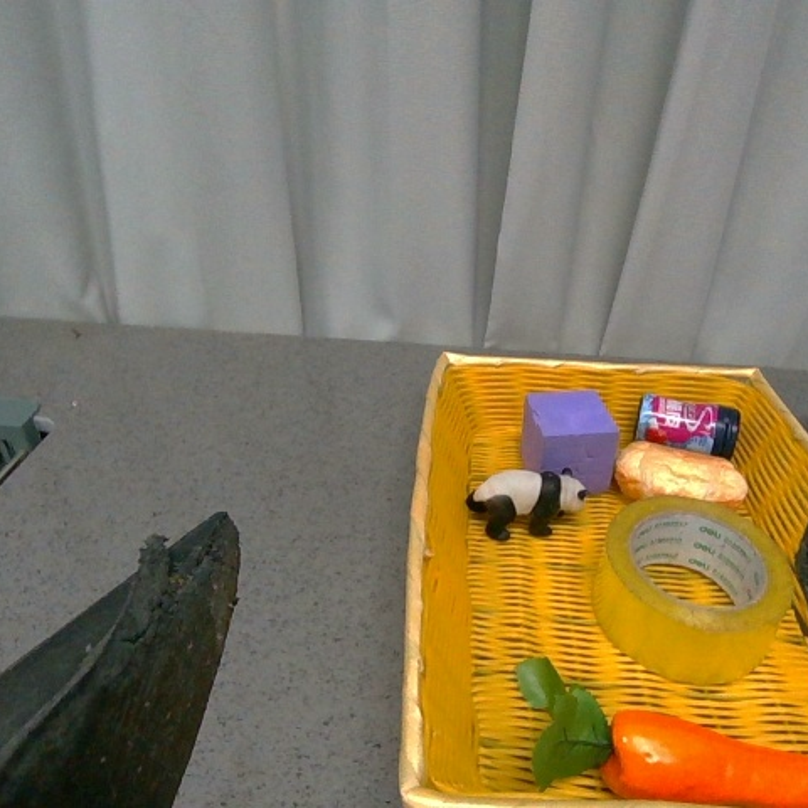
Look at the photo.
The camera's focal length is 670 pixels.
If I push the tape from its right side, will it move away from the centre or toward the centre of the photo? toward the centre
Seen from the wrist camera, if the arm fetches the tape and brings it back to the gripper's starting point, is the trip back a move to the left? yes
